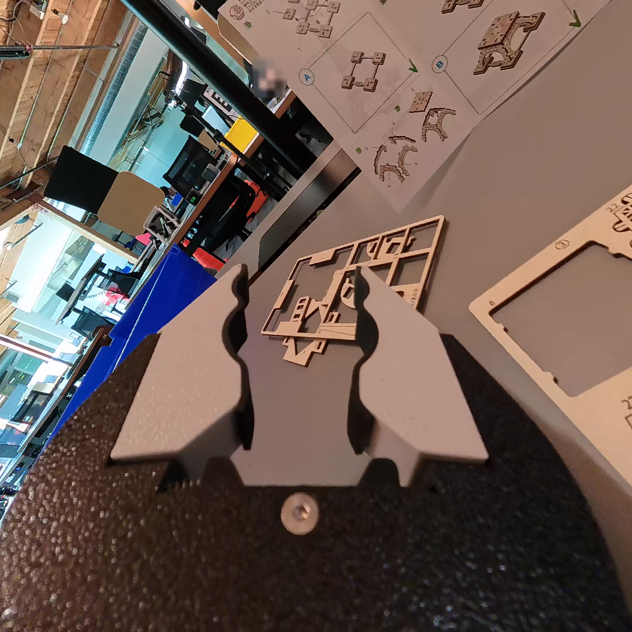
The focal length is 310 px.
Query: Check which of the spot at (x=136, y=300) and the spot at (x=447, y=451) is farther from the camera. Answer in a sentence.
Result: The spot at (x=136, y=300) is the more distant one.
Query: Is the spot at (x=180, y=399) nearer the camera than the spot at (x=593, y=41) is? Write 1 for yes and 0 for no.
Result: 1
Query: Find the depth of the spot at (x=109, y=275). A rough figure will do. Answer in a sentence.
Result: Its depth is about 398 centimeters.
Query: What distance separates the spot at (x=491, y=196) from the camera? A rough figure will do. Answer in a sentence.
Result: It's about 18 centimeters away.
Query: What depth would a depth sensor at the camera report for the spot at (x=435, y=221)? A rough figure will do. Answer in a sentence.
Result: I'd estimate 20 centimeters.
